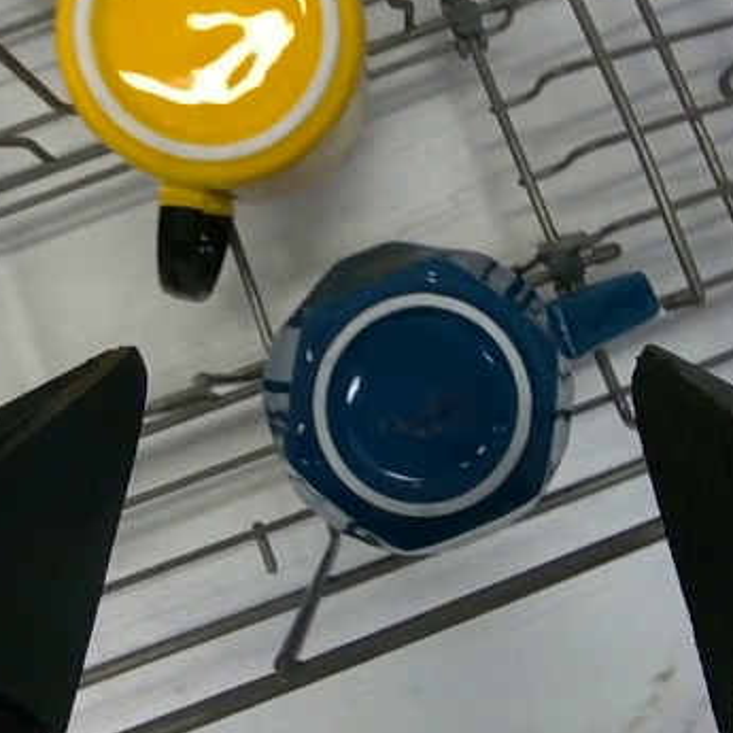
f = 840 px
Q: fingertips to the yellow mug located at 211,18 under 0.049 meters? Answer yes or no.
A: no
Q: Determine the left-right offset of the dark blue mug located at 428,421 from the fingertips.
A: right by 0.009 meters
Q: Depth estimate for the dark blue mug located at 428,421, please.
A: 0.177 meters
